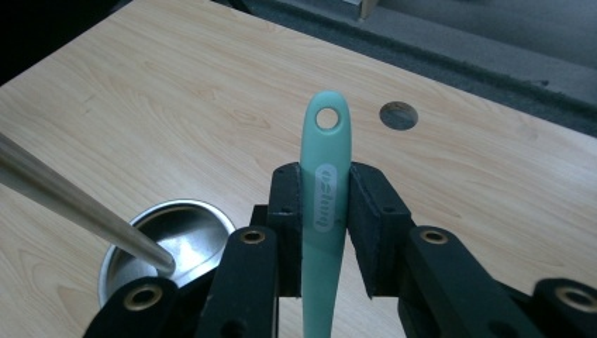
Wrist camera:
Need depth of the teal spatula from the camera. [cm] Leave out the unit.
10.0
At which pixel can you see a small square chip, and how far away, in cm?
not visible
quick check: the spot at pixel [109, 168] or the spot at pixel [572, 51] closer to cam?
spot at pixel [109, 168]
